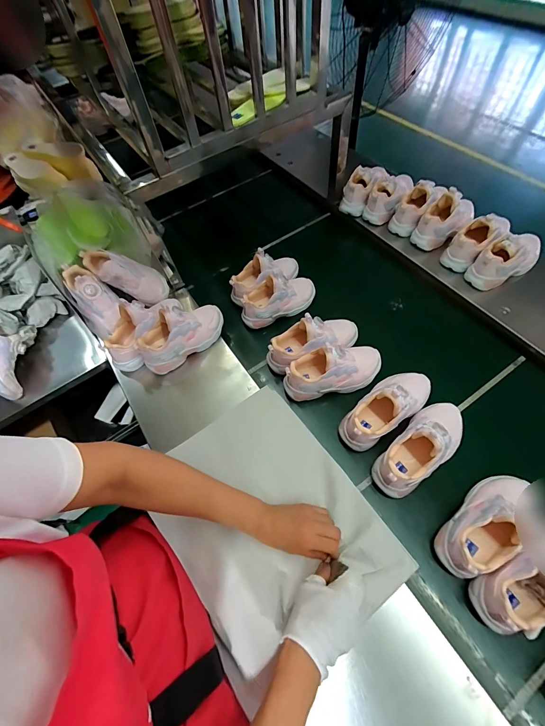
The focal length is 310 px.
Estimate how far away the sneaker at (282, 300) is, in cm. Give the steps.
Opposite edges: (241, 314), (314, 285)
Real span parallel to the image plane: about 18.4 cm
Span in the image = sqrt((314 - 241)^2 + (314 - 285)^2) = 79 px
Distance = focal length * real span / span in the image = 310 * 18.4 / 79 = 72.2 cm
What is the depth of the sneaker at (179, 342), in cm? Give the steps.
Opposite edges: (136, 335), (220, 335)
Real span parallel to the image plane: about 17.7 cm
Span in the image = 220 - 136 = 84 px
Distance = focal length * real span / span in the image = 310 * 17.7 / 84 = 65.3 cm
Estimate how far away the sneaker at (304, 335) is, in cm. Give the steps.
Opposite edges: (266, 362), (355, 324)
Real span parallel to the image plane: about 20.2 cm
Span in the image = sqrt((355 - 266)^2 + (362 - 324)^2) = 97 px
Distance = focal length * real span / span in the image = 310 * 20.2 / 97 = 64.6 cm
